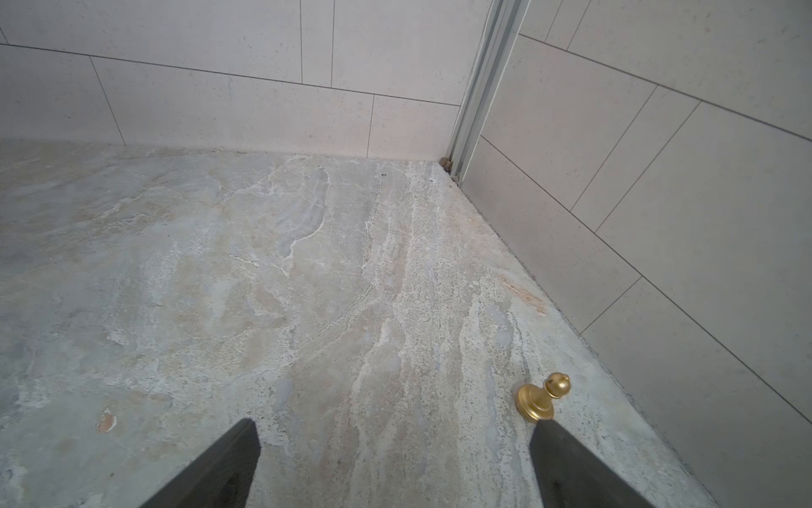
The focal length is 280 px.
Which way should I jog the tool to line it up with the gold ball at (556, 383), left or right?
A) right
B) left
A)
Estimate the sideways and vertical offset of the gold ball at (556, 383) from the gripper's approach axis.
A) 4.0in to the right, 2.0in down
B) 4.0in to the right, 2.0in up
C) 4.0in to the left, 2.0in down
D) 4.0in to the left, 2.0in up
A)
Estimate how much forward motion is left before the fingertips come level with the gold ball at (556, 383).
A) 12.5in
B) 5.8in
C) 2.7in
C)
